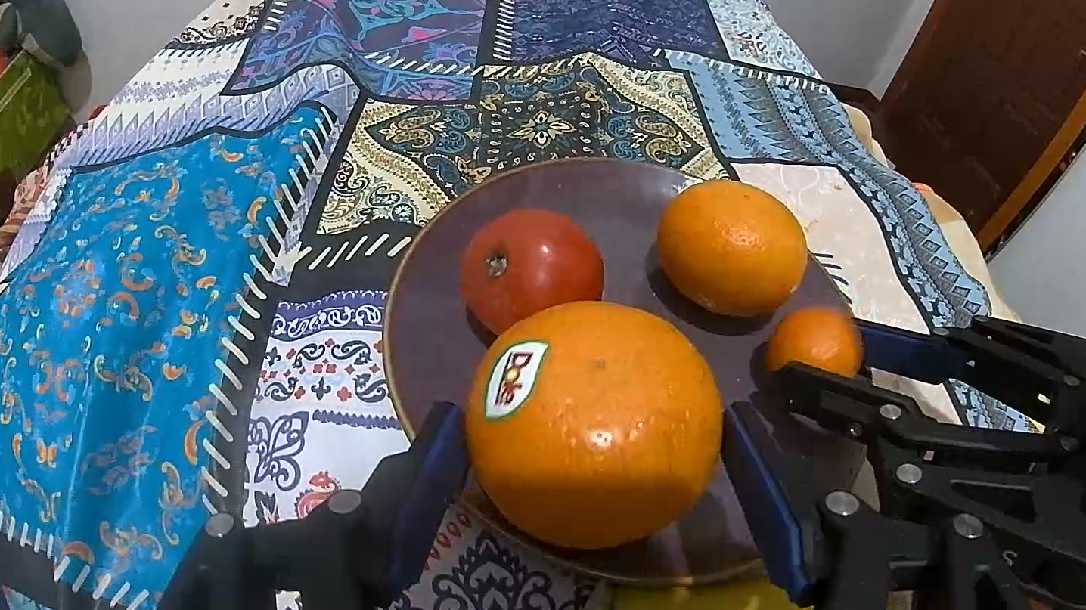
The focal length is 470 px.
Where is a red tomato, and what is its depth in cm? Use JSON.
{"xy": [529, 261], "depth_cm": 14.0}
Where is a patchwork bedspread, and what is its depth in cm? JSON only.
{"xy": [605, 57], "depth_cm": 31.5}
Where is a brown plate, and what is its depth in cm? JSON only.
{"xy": [433, 339], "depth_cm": 15.1}
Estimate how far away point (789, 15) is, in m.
1.359
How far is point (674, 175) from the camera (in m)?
0.232
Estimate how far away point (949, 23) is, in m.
1.261
